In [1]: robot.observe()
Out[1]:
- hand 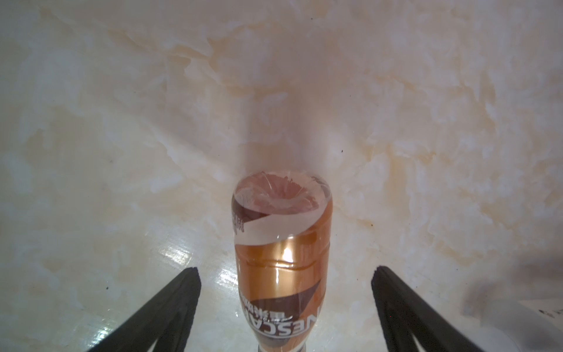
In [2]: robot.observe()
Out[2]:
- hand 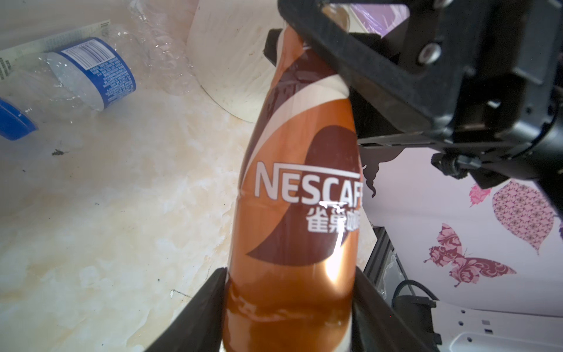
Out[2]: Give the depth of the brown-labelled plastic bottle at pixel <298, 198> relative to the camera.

6.9 cm.

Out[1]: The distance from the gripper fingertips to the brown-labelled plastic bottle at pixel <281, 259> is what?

1.0 cm.

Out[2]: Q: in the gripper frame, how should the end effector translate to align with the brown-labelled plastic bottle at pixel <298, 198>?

Right 0.6 cm and up 4.8 cm.

